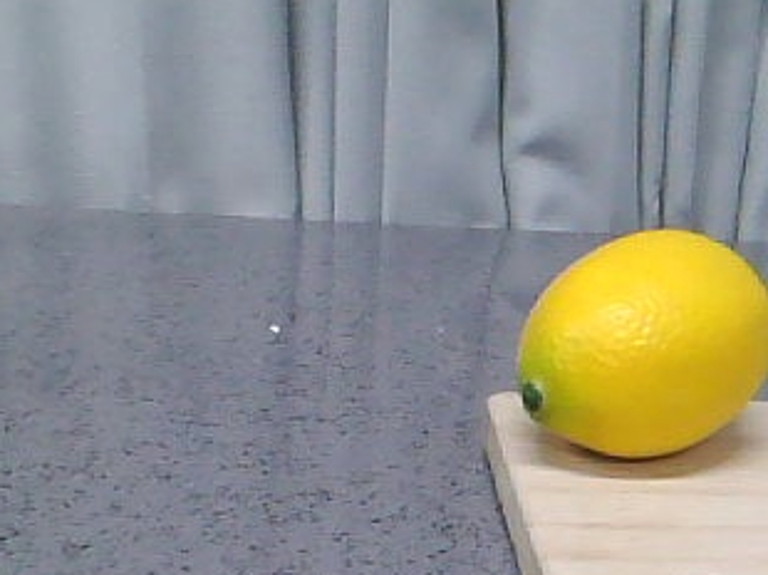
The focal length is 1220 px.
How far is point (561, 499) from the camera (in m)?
0.351
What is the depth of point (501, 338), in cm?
54.5
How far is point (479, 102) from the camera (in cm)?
71.4
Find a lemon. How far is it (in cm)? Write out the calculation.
Pixel: (647, 345)
Edge pixels: (595, 449), (702, 236)
Span in the image = sqrt((702 - 595)**2 + (449 - 236)**2) = 238 px
Real span ~ 7.3 cm
Depth = focal length * real span / span in the image = 1220 * 7.3 / 238 = 37.4 cm
